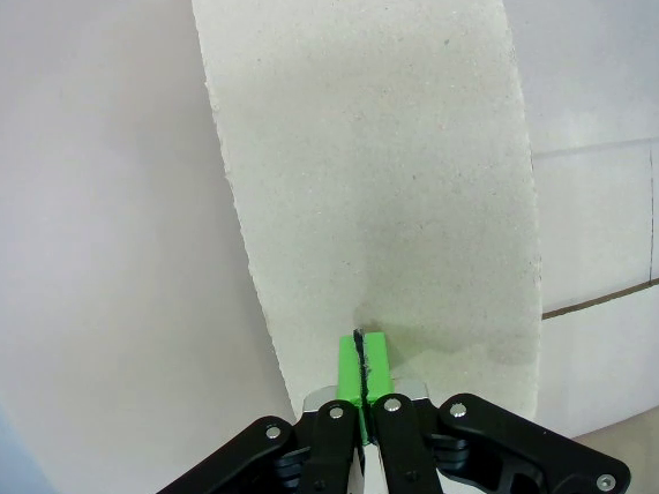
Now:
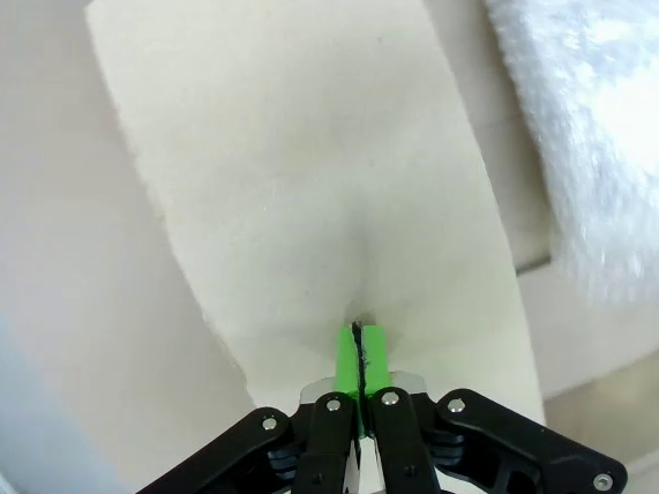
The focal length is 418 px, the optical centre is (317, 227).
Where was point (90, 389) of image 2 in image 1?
[19, 360]
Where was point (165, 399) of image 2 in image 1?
[97, 387]
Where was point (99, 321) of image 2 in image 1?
[37, 290]
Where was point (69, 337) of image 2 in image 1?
[3, 301]
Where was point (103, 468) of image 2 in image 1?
[24, 441]
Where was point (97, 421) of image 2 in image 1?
[22, 394]
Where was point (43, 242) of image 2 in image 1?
out of view
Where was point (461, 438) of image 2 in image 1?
on the gripper
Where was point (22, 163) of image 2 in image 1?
out of view
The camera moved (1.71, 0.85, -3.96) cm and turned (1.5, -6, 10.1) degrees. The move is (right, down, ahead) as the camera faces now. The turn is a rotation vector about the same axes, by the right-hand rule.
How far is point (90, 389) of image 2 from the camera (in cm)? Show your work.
Match in image 1: (19, 360)
Lens distortion: too large to triangulate
Estimated depth ≈ 37.0 cm
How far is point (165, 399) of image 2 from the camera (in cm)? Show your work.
Match in image 1: (97, 387)
Lens distortion: too large to triangulate
Estimated depth ≈ 34.8 cm
